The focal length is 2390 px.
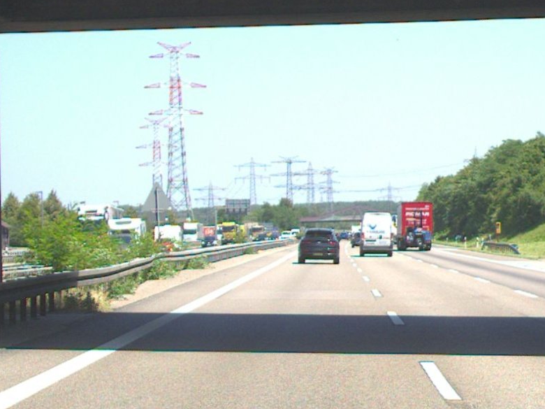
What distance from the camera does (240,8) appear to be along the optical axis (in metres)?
38.2

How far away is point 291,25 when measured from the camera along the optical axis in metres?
39.6

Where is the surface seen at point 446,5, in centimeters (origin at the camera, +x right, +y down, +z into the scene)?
(273, -312, 3776)

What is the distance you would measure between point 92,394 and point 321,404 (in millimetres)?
2251

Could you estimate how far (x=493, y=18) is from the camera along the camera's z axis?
38.7 meters

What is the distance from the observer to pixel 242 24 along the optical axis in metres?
39.2

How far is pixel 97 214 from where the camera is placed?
60216 millimetres

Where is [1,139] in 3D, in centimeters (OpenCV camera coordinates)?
(-437, -104, 3896)

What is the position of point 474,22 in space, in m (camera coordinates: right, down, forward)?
(3.33, -2.98, 39.39)

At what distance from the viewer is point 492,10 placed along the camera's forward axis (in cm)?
3768

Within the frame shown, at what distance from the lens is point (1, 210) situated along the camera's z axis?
128 feet

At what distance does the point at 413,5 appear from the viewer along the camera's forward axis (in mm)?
37812

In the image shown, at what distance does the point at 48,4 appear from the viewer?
126 ft
